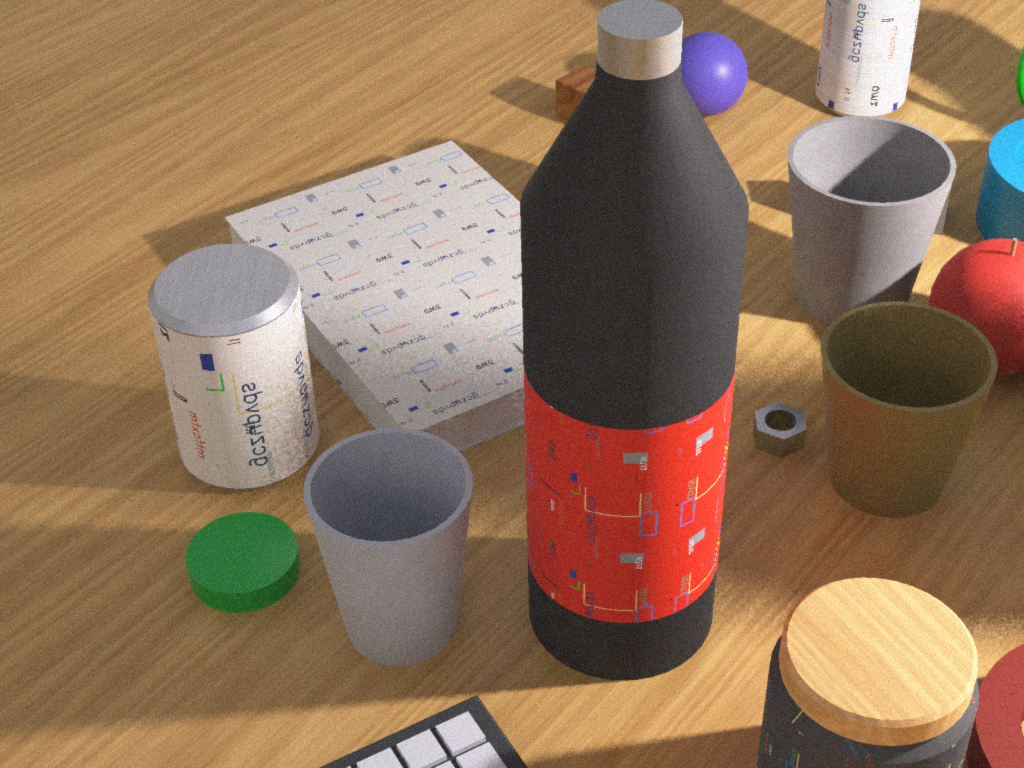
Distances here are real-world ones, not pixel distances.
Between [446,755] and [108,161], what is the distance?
556 mm

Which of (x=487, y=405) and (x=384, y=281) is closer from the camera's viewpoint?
(x=487, y=405)

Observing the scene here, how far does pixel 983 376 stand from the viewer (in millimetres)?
782

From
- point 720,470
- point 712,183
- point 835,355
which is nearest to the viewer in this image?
point 712,183

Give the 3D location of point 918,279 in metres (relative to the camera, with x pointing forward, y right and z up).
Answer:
(0.961, 0.243, 0.063)

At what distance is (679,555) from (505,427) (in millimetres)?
198

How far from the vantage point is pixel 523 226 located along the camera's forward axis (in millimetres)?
612

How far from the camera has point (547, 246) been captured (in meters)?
0.597

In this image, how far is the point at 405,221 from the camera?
0.972 m

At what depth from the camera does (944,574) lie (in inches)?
30.75

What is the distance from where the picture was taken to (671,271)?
1.924 feet

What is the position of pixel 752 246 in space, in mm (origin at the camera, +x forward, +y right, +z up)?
(991, 148, 85)

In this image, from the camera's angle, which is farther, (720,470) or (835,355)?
(835,355)

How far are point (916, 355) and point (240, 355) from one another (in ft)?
1.118

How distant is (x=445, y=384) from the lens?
0.856 meters

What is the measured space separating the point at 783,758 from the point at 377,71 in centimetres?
67.7

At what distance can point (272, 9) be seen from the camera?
1.240m
